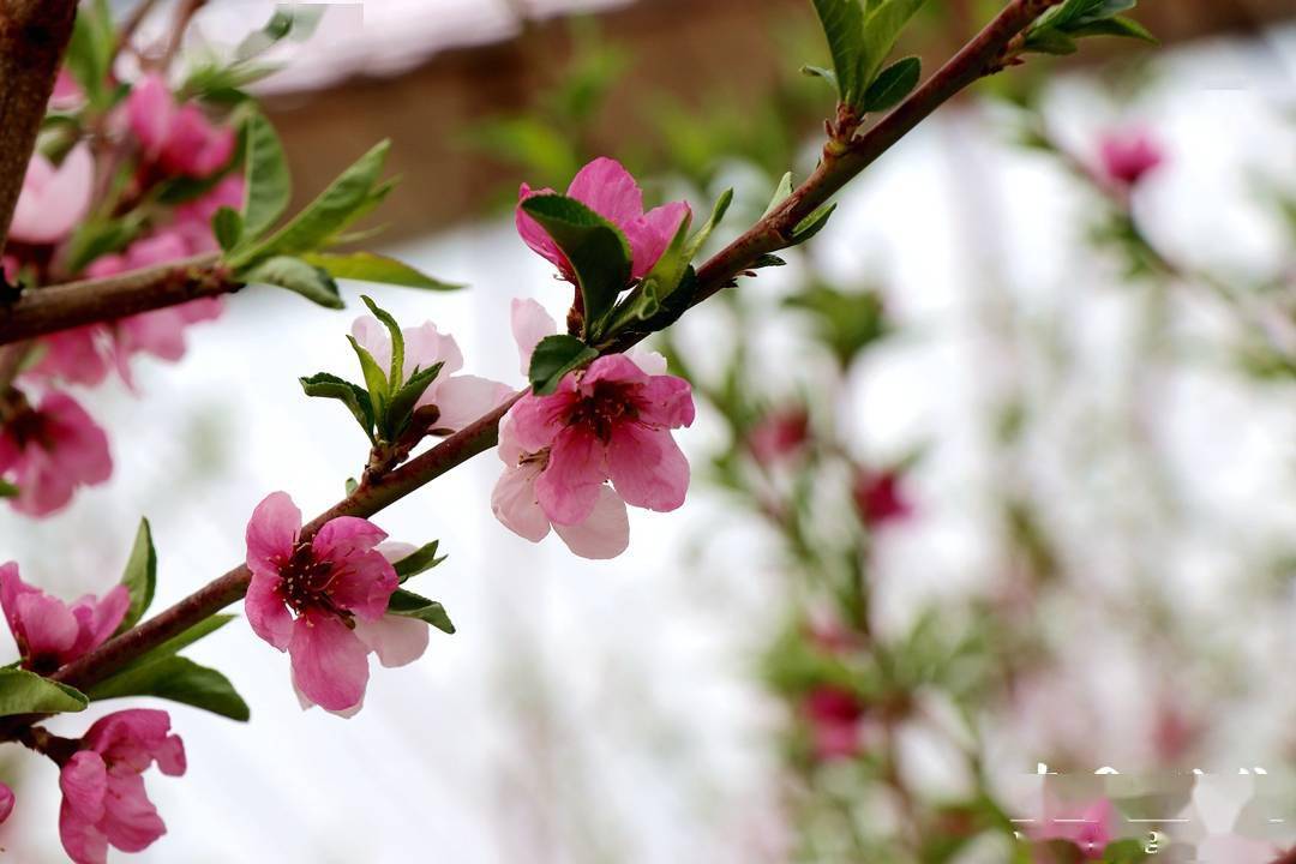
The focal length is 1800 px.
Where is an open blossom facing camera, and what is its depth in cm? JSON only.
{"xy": [324, 601], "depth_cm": 28.0}
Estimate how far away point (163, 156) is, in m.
0.396
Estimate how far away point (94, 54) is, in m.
0.400
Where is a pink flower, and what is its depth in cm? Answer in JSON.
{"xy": [606, 437], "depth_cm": 28.2}
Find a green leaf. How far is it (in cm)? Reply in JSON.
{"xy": [377, 270], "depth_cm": 32.6}
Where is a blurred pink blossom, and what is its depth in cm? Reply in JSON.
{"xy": [612, 208], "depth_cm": 27.2}
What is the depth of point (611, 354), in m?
0.262
